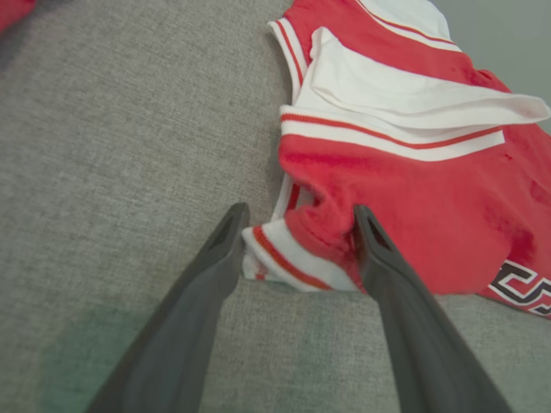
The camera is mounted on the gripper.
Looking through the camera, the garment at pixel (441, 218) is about 136 mm away.
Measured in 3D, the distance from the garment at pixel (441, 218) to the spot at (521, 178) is 118 mm.
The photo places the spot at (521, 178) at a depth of 193 mm.
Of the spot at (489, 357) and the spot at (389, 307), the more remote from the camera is the spot at (489, 357).
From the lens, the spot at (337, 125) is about 123 mm away.
